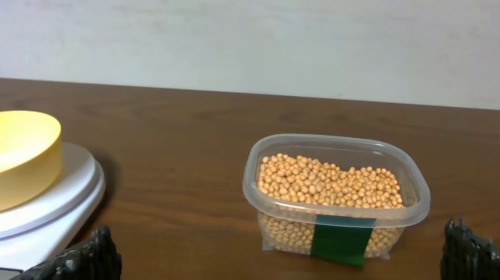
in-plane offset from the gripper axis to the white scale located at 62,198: Left: 196 millimetres, down: 98 millimetres.
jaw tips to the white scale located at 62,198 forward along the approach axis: 176 millimetres.
